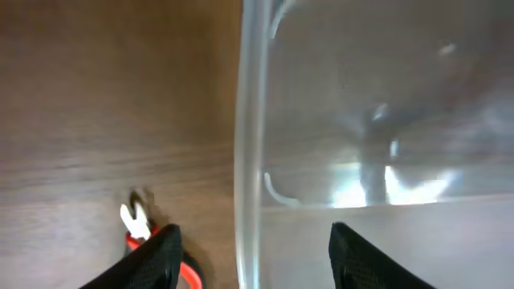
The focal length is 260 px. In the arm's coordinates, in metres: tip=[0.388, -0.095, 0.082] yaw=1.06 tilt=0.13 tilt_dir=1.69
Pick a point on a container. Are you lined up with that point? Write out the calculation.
Container: pixel (375, 112)
Where the gripper would land: (242, 144)
Gap right in the image ≈ 0.093 m
Gap up in the image ≈ 0.021 m
Image right, in the arm's axes = (cos(yaw), sin(yaw)) = (cos(1.06), sin(1.06)) = (0.489, 0.872)
Image up, in the arm's axes = (-sin(yaw), cos(yaw)) = (-0.872, 0.489)
Move = gap right * image right + gap up * image up = 0.093 * (0.489, 0.872) + 0.021 * (-0.872, 0.489) = (0.027, 0.091) m
Target = tip + move = (0.388, -0.095) + (0.027, 0.091) = (0.415, -0.004) m
Length of the move = sqrt(0.027^2 + 0.091^2) = 0.095 m
Lined up (within 0.02 m)? 0.095 >= 0.02, so no
